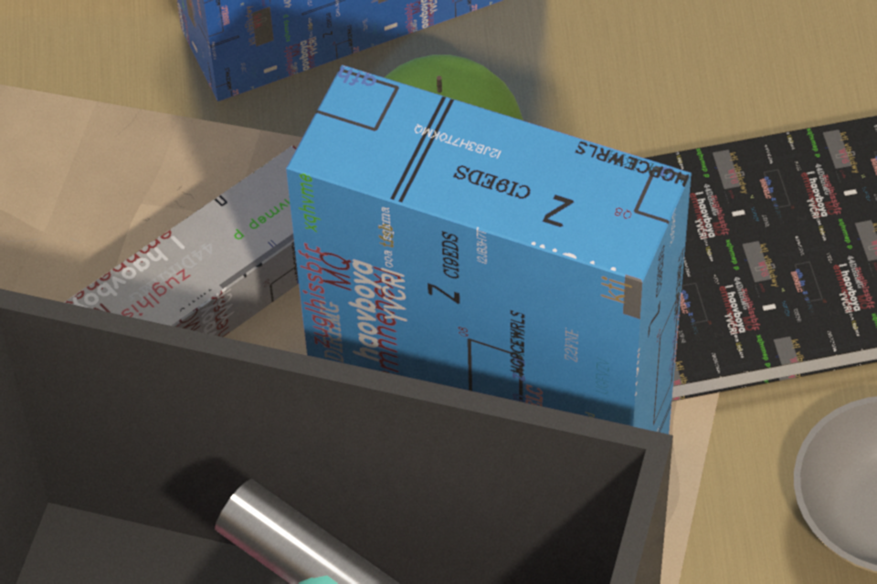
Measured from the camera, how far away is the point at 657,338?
1.257 meters

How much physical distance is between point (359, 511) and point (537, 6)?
0.357 metres

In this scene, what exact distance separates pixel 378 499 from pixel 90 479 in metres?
0.146

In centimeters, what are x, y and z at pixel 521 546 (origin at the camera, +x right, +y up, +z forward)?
(3.6, -11.2, 127.6)

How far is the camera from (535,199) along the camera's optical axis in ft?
3.932

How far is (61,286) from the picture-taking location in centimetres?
143.7

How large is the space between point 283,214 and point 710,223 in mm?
210

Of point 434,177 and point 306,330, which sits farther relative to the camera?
point 306,330

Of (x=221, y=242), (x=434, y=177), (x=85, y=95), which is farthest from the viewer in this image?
(x=85, y=95)

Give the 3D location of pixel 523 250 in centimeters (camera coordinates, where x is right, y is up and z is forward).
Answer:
(3.5, 1.7, 119.1)

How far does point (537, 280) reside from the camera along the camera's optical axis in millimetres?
1205

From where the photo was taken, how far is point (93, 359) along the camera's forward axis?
1240mm

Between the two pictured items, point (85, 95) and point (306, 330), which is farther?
point (85, 95)

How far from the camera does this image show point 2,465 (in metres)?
1.282

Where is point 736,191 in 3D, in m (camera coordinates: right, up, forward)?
(0.148, 0.050, 1.442)

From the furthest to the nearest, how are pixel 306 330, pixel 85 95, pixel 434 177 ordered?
1. pixel 85 95
2. pixel 306 330
3. pixel 434 177

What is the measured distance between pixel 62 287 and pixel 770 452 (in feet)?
1.173

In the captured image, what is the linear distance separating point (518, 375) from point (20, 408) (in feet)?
0.729

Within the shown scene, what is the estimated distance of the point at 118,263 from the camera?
1444 mm

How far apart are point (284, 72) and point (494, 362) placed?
29.3 cm

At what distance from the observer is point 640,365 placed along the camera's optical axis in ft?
4.057

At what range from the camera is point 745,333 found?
139.5cm
